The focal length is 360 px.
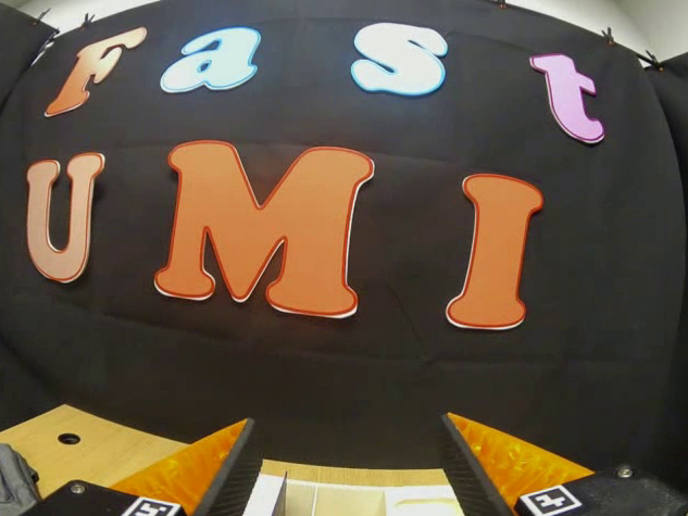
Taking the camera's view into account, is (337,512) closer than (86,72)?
Yes

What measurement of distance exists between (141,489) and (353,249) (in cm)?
50.0

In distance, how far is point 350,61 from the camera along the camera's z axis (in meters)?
0.569

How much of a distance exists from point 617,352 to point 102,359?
1124mm

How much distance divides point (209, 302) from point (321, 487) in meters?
0.390

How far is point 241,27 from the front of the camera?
1.922ft

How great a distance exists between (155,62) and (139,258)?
0.506 meters

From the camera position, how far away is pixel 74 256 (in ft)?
1.898

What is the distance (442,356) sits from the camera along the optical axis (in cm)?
57.0

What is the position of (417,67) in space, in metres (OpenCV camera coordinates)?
(0.141, -0.411, 0.565)

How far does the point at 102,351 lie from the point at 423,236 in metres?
0.694

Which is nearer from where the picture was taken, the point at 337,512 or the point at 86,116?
the point at 337,512

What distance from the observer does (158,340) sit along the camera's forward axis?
0.588 metres

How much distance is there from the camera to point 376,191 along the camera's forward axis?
0.553 meters

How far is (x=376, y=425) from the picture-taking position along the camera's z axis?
588 mm

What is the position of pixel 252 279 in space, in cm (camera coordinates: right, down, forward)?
(-15.0, 4.0, 56.2)

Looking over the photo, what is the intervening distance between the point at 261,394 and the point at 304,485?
0.292 meters

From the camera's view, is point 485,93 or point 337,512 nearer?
point 337,512

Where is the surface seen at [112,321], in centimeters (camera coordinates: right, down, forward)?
(-46.9, 13.8, 58.9)

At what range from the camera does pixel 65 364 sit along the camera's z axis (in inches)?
23.08

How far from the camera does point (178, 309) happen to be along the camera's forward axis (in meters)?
0.577
